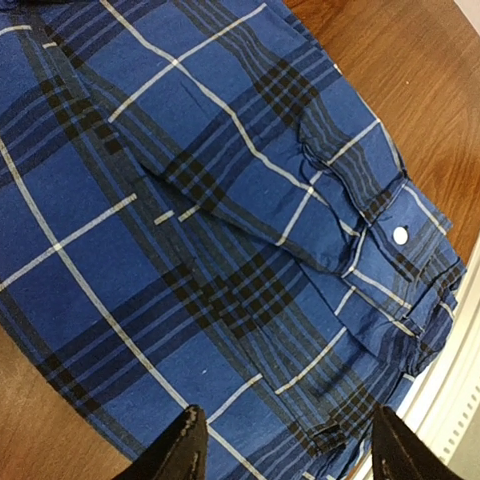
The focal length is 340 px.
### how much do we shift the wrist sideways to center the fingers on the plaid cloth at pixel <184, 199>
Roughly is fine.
left by 6 centimetres

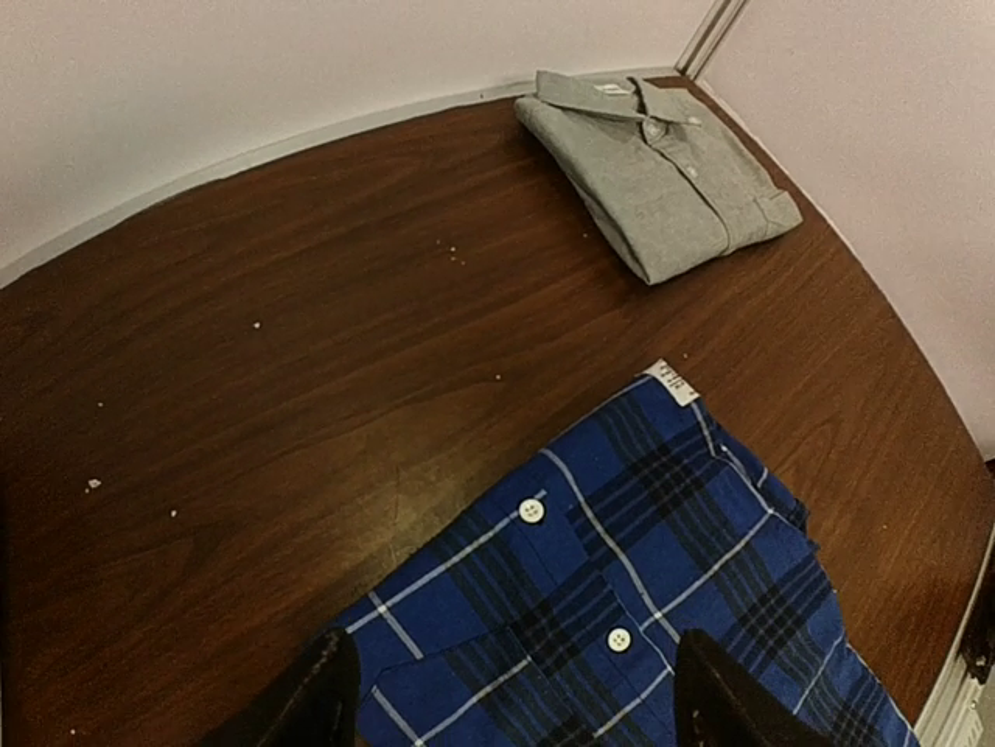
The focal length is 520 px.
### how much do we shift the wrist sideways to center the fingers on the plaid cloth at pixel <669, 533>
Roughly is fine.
right by 9 centimetres

